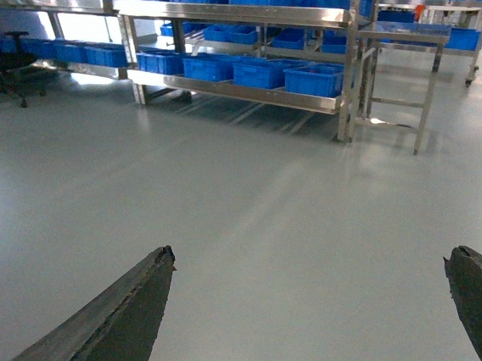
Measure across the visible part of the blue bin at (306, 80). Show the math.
Actual span ≈ 39.9 cm
Endpoints: (285, 80), (342, 80)
Apparent span = 342 - 285 = 57 px
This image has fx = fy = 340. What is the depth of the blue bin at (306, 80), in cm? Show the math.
Depth = focal length · actual span / apparent span = 340 · 39.9 / 57 = 238.0 cm
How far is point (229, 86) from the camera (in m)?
2.56
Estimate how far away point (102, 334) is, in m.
0.07
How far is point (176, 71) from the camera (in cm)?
280.9
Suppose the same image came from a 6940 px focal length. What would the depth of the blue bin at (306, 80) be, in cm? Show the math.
Depth = focal length · actual span / apparent span = 6940 · 39.9 / 57 = 4858.0 cm
